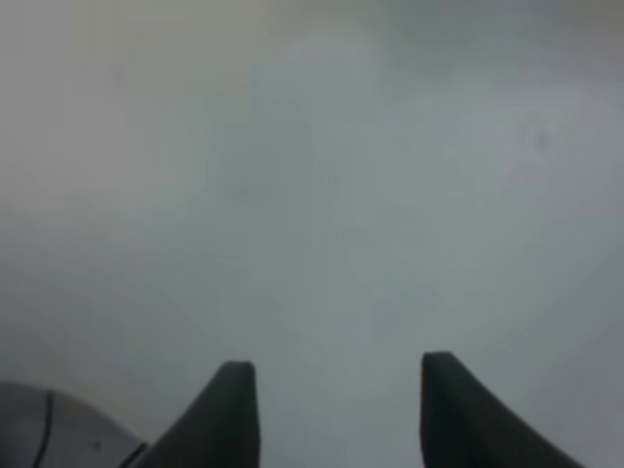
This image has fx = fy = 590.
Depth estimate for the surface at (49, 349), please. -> 28.7 cm
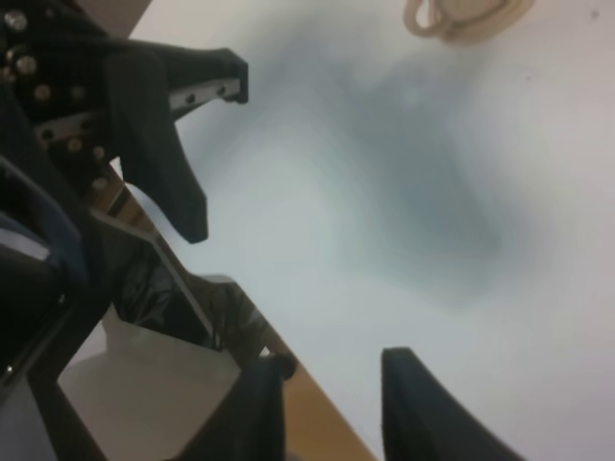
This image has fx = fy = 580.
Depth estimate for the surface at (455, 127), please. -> 35.4 cm
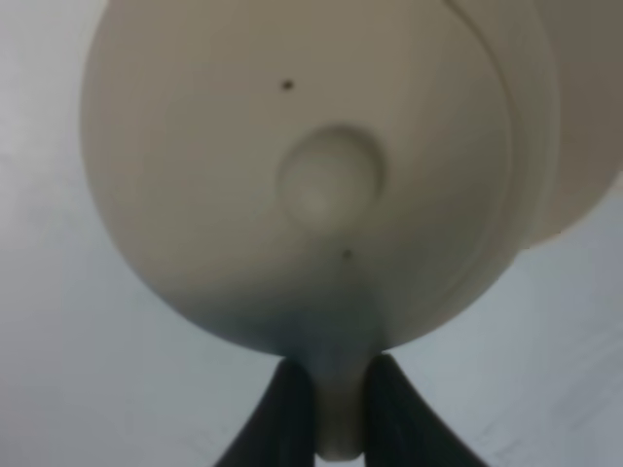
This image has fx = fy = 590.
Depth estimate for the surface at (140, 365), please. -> 24.8 cm
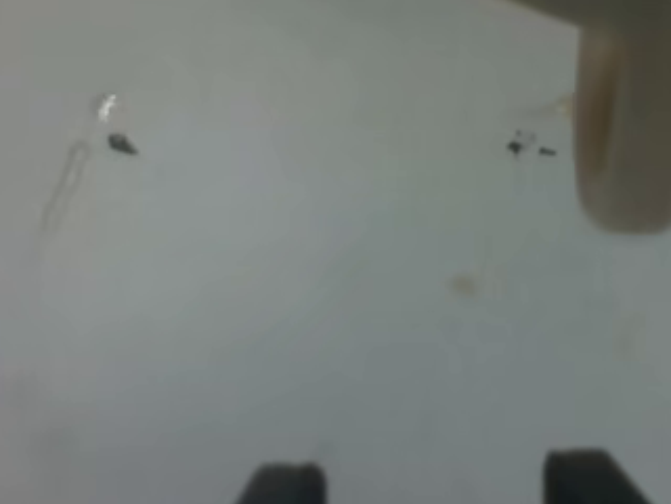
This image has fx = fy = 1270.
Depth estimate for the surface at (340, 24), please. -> 20.4 cm
